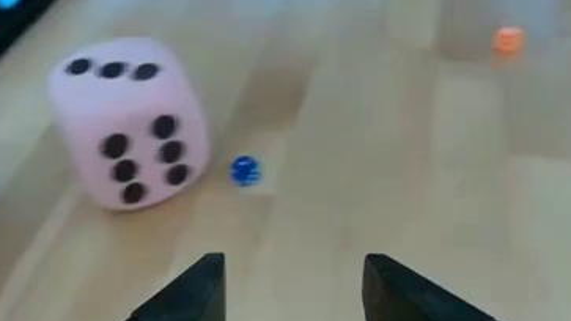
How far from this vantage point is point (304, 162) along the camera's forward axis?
13.47 inches

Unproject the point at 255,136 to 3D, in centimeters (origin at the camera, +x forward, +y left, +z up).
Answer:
(36.5, 2.2, 1.7)

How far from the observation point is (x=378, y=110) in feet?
1.236

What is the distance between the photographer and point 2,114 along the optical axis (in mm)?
401

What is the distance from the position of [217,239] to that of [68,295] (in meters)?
0.091

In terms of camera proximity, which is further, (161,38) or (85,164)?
(161,38)

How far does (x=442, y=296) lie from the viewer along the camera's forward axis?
8.6 cm

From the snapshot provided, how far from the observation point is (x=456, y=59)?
0.415 meters

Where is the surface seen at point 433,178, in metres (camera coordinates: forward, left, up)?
(0.326, -0.091, -0.012)

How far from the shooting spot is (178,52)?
0.449 metres

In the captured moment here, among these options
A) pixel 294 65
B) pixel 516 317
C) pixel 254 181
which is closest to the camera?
pixel 516 317

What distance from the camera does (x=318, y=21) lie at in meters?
0.472

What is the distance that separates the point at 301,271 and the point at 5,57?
1.196ft

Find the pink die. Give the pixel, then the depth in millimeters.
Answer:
[126,128], 272 millimeters

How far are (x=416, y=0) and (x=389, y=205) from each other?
0.250 metres

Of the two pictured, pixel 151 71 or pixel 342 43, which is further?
pixel 342 43

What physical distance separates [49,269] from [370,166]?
210 mm

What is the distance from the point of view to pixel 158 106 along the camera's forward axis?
27.3 cm
